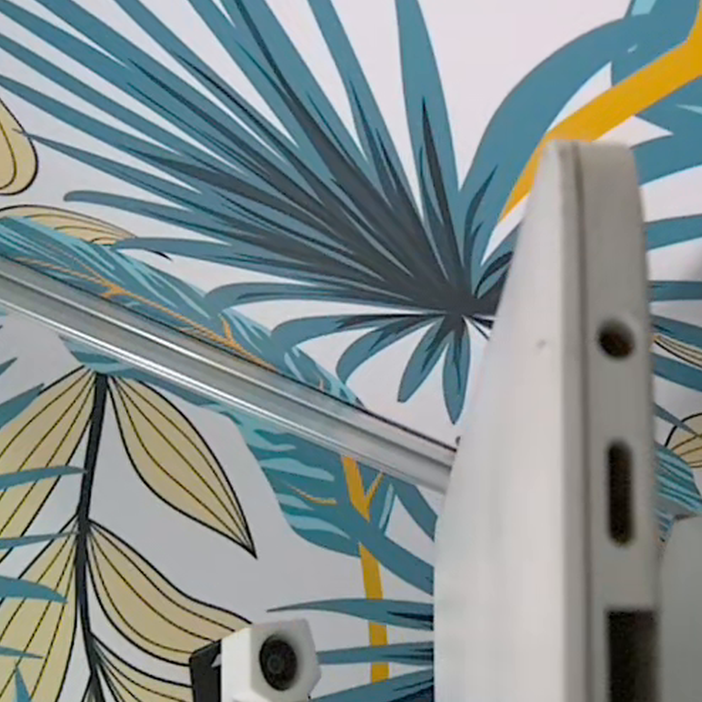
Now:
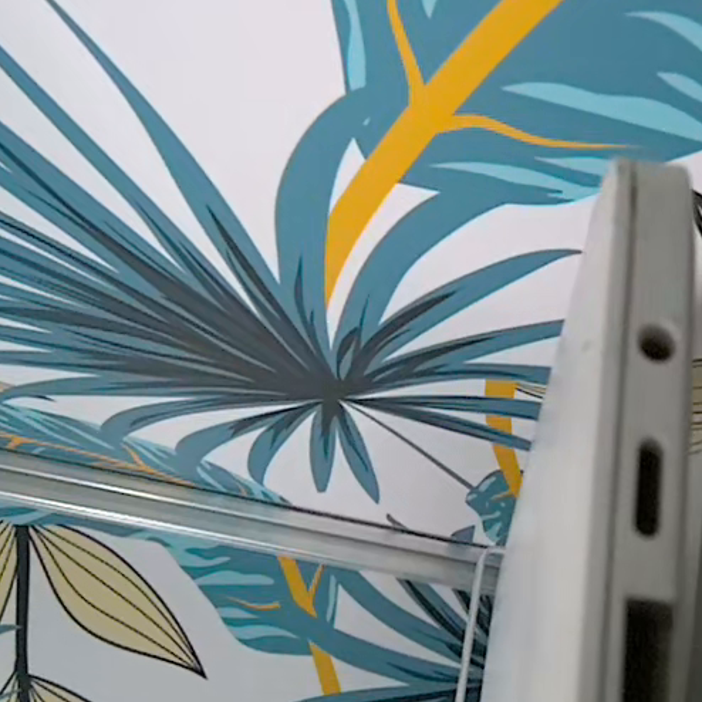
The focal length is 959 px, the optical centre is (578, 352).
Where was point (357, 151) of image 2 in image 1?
[607, 76]
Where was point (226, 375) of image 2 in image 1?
[358, 270]
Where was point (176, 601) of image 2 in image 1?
[239, 478]
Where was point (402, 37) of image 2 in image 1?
out of view
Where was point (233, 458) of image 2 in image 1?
[327, 351]
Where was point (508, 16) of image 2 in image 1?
out of view
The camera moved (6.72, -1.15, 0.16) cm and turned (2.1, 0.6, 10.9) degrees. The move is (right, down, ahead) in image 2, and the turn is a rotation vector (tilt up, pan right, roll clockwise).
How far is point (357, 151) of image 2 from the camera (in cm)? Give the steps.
Same point in image 1: (607, 76)
Lens distortion: small, but non-square pixels can throw off triangulation
Depth by eye ≈ 33.0 cm
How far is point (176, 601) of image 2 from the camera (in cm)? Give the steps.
Same point in image 1: (239, 478)
Lens distortion: small, but non-square pixels can throw off triangulation
Depth by eye ≈ 79.1 cm
